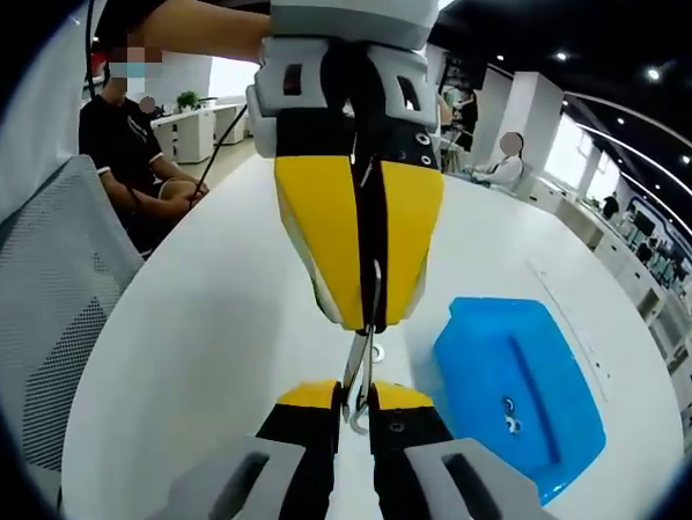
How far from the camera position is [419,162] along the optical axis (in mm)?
72

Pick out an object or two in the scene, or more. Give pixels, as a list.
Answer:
- tweezers [363, 336]

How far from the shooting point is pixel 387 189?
0.224ft

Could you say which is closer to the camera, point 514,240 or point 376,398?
point 376,398

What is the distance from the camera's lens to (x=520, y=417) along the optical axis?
0.135 m

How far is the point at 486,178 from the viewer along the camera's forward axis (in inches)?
69.67

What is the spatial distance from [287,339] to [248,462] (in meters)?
0.140

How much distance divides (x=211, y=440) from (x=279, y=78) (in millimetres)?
192

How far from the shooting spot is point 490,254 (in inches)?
13.56

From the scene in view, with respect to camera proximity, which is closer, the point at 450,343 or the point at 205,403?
the point at 205,403

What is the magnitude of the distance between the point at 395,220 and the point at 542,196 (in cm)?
346.3

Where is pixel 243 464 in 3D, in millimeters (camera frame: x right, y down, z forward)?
(-26, 50, 41)

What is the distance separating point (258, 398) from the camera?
13.7 centimetres

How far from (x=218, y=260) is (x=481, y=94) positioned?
4771mm

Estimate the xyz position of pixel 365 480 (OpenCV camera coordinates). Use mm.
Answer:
(10, 132, 103)

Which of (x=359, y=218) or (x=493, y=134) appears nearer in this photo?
(x=359, y=218)

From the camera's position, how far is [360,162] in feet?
0.259

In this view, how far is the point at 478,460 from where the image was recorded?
0.040m
